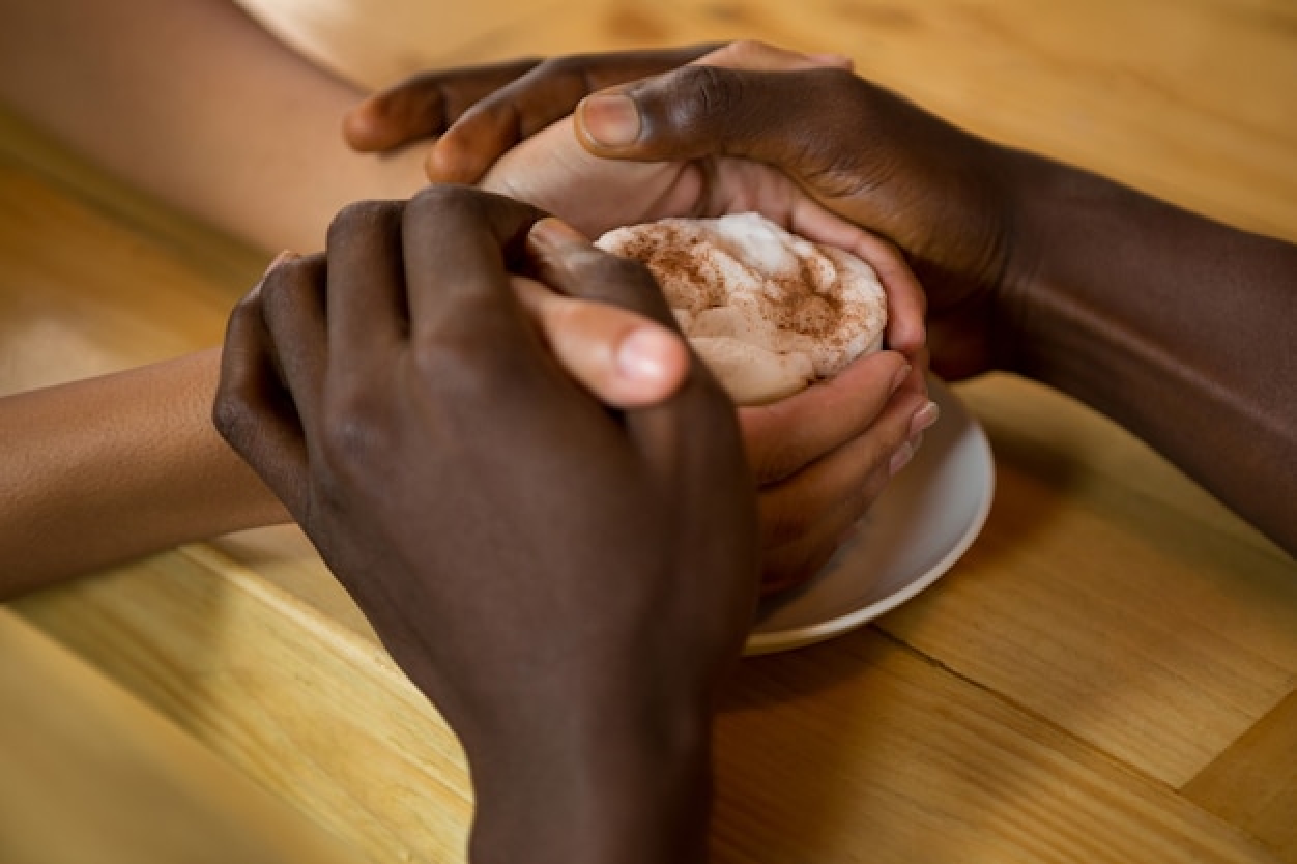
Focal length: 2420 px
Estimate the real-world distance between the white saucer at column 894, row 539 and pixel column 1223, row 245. 16.2 centimetres.
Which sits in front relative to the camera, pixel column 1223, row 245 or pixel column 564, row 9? Pixel column 1223, row 245.
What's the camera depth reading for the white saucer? 67.4 centimetres.
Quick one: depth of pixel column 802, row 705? 63.9 centimetres.
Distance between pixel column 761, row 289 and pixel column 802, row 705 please 12.0 centimetres.
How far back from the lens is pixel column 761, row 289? 68.0 centimetres.
